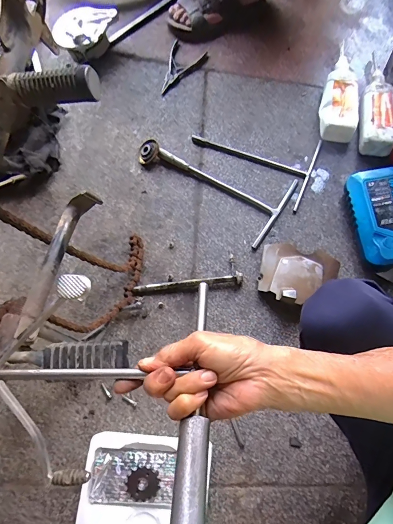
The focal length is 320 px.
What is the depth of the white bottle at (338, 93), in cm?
78.6
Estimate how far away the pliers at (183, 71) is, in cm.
82.2
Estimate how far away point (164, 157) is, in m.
0.724
